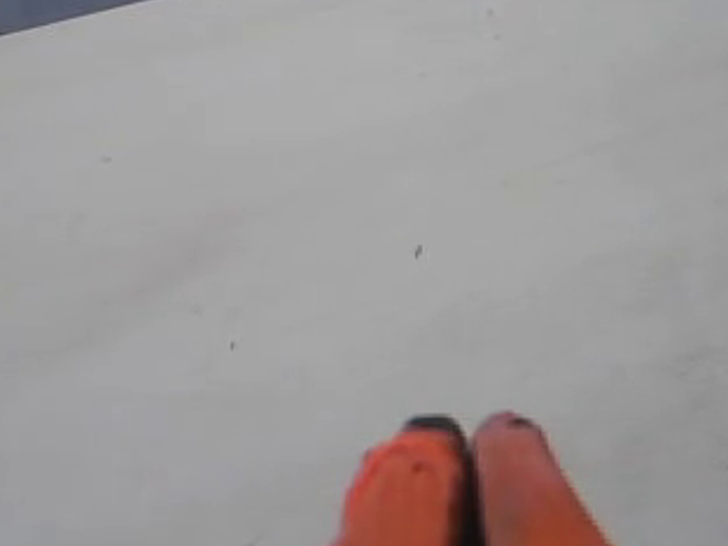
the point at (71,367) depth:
18.4 inches
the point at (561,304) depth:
17.5 inches
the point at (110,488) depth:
16.8 inches
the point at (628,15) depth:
21.7 inches
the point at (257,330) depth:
18.2 inches
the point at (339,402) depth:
17.0 inches
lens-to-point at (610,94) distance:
20.3 inches
